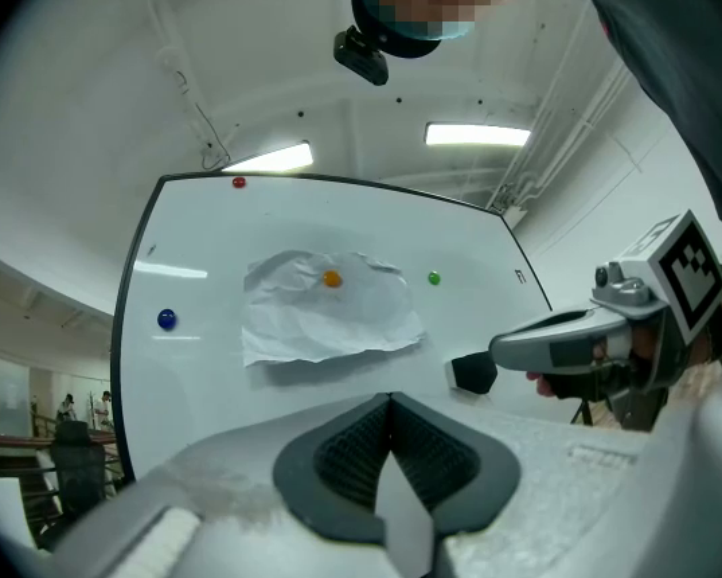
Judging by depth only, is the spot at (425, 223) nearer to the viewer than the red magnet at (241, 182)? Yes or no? No.
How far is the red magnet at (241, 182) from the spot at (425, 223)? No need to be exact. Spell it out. Nineteen inches.
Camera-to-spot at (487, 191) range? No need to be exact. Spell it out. One hundred twelve inches.
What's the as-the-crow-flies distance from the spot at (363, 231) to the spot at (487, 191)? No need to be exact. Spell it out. One hundred forty inches.
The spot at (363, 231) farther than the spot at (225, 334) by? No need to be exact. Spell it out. Seven inches.
